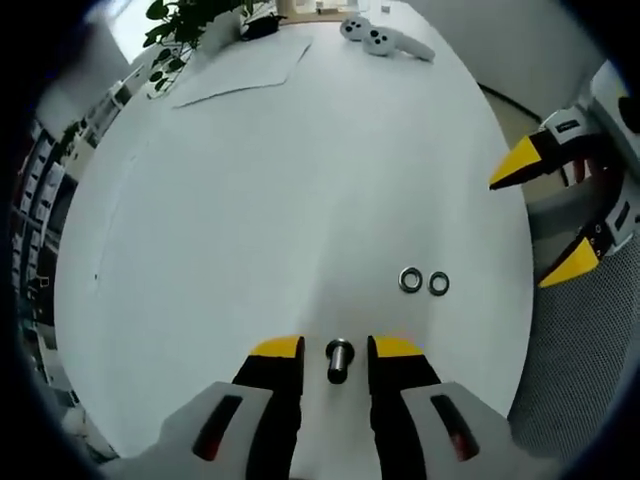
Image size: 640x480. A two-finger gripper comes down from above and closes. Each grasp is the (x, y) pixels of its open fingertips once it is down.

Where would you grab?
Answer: [[314, 362], [363, 368]]

